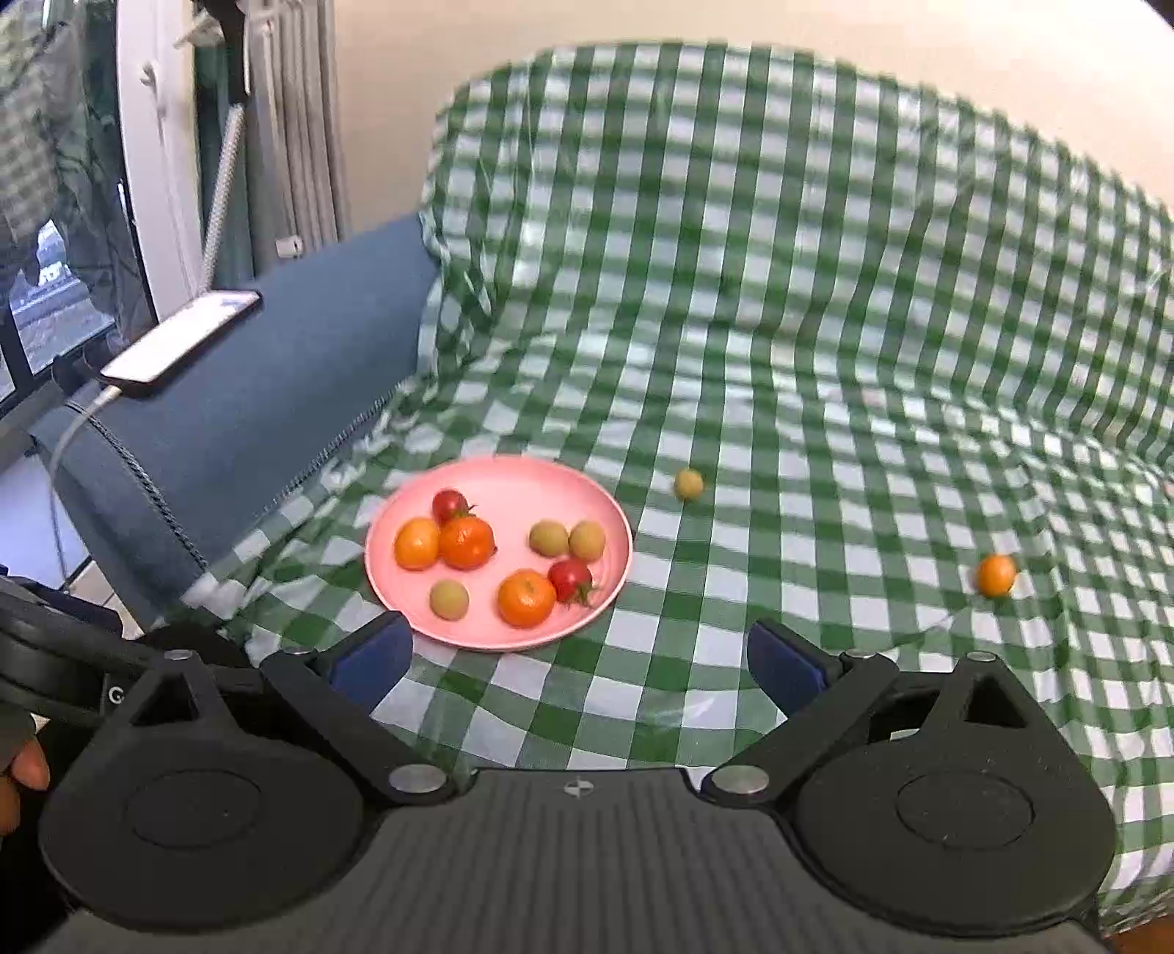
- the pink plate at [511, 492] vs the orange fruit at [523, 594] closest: orange fruit
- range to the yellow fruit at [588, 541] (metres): 0.416
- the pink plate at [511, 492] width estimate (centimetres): 20.0
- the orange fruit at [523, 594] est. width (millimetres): 40
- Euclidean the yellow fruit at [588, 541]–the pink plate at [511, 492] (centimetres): 9.6
